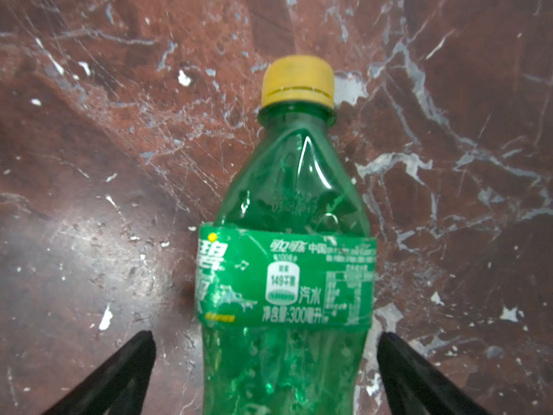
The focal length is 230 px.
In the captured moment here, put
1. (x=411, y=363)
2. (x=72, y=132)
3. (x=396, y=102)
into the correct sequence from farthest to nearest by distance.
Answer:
1. (x=396, y=102)
2. (x=72, y=132)
3. (x=411, y=363)

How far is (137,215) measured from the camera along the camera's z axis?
10.8 cm

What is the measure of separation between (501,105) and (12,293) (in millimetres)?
262

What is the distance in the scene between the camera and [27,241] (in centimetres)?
10.0

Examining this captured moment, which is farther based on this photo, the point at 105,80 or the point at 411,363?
the point at 105,80

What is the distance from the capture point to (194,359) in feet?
0.385

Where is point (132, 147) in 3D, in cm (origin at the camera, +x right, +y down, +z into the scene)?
(-6.7, -2.6, 10.5)

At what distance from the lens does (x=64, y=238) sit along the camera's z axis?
103 mm

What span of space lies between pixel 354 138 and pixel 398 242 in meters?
0.058

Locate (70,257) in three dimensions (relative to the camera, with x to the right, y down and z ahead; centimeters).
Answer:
(-9.7, 2.2, 10.4)

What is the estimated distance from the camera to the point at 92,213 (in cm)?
10.4

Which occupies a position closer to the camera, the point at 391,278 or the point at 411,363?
the point at 411,363

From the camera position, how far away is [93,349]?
10.9cm

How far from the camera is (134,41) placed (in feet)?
0.333

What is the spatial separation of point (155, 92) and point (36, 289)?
0.338 ft

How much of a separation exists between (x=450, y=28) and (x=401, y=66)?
0.032 metres

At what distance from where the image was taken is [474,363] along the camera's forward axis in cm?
14.6

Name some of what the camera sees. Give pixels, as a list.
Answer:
- green plastic bottle (284, 280)
